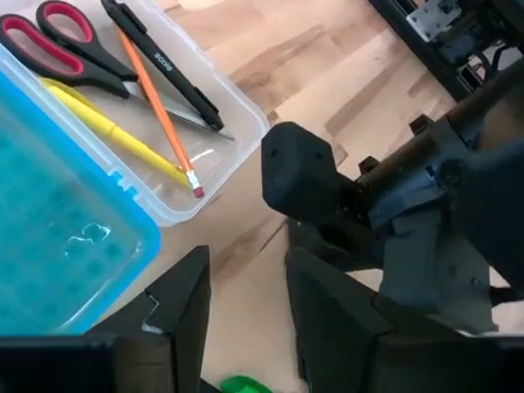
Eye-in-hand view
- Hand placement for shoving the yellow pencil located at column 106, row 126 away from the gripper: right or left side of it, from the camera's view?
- right
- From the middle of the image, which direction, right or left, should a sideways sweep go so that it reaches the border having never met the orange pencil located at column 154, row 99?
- right
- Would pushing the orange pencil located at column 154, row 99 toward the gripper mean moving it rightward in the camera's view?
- yes
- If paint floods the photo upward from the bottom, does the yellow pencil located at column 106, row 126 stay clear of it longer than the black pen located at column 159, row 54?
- no
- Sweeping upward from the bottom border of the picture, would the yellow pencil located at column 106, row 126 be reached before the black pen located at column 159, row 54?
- yes
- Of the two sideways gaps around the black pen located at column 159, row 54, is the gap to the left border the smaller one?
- yes
